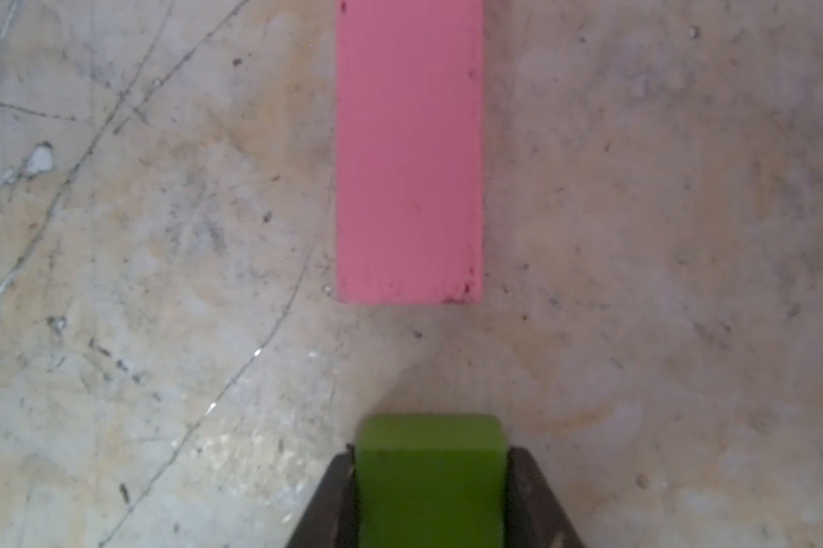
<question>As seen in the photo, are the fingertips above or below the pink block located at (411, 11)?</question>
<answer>below</answer>
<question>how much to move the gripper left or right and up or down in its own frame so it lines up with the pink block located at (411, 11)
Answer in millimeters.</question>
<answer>left by 3 mm, up by 87 mm</answer>
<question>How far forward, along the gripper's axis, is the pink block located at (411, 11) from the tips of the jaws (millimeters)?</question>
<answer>approx. 32 mm</answer>
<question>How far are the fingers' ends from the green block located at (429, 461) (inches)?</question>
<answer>approx. 0.5 in</answer>
